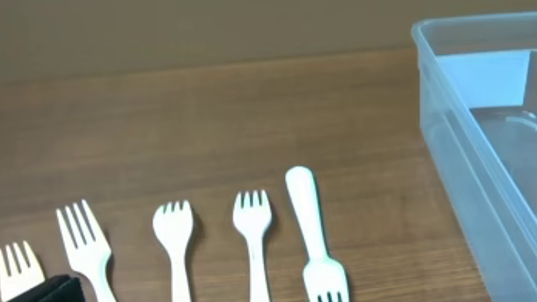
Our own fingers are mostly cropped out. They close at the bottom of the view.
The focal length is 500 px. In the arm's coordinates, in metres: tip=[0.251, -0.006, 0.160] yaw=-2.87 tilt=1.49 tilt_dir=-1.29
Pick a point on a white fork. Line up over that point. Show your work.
White fork: pixel (87, 247)
Where the gripper would land: below the picture
Offset right in the picture ≈ -0.179 m
Offset up in the picture ≈ 0.194 m
Picture right, in the arm's axes = (cos(yaw), sin(yaw)) = (cos(-2.87), sin(-2.87)) = (-0.963, -0.268)
Picture up, in the arm's axes = (-sin(yaw), cos(yaw)) = (0.268, -0.963)
Move = offset right × picture right + offset up × picture up = -0.179 × (-0.963, -0.268) + 0.194 × (0.268, -0.963) = (0.224, -0.139) m
New position = tip + move = (0.251, -0.006) + (0.224, -0.139) = (0.475, -0.145) m
Distance to move = √(0.224² + (-0.139)²) = 0.264 m
Lined up before the move (within 0.02 m)? 0.264 ≥ 0.02, so no
